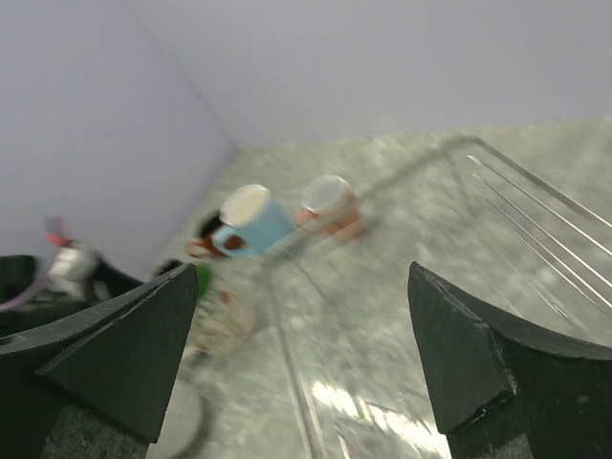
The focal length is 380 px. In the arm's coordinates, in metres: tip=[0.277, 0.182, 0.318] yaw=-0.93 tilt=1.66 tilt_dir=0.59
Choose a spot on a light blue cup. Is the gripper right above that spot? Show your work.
Light blue cup: pixel (253, 217)
Going straight down, the gripper lands: below the picture
Offset right in the picture ≈ -0.202 m
Offset up in the picture ≈ 0.319 m
Picture right, in the arm's axes = (cos(yaw), sin(yaw)) = (cos(-0.93), sin(-0.93)) = (0.598, -0.802)
Picture up, in the arm's axes = (-sin(yaw), cos(yaw)) = (0.802, 0.598)
Move = offset right * picture right + offset up * picture up = -0.202 * (0.598, -0.802) + 0.319 * (0.802, 0.598) = (0.135, 0.353) m
New position = tip + move = (0.277, 0.182) + (0.135, 0.353) = (0.412, 0.535) m
Length of the move = sqrt(0.135^2 + 0.353^2) = 0.378 m
Lined up (within 0.02 m)? 0.378 >= 0.02, so no
